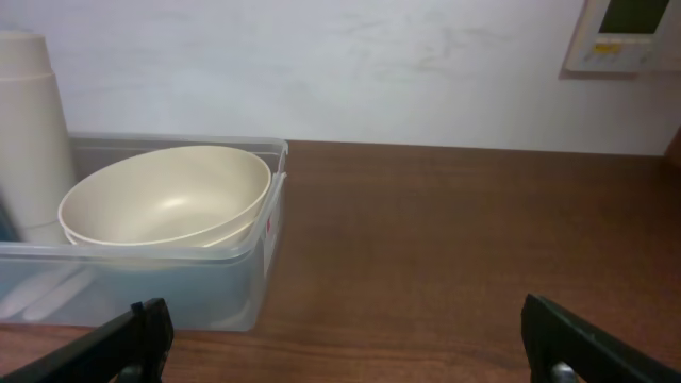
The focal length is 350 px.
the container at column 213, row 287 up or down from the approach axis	down
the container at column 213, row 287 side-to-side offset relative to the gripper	left: 8.9 cm
